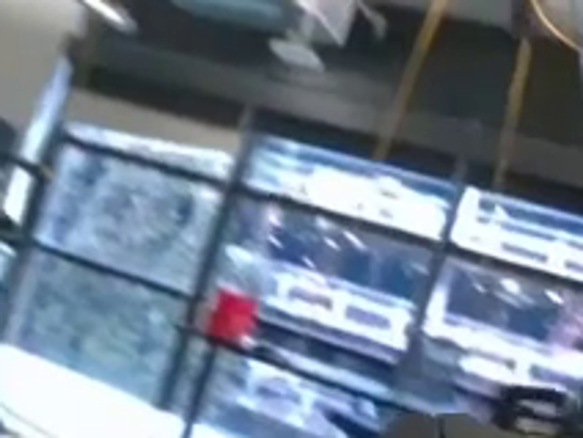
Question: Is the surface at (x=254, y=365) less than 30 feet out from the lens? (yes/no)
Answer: yes

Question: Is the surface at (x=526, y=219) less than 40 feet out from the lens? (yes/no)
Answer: yes

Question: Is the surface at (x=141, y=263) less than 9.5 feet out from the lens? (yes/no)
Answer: no

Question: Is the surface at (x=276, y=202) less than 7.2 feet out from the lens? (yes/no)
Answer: no

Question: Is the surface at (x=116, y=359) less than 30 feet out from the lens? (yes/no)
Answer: yes

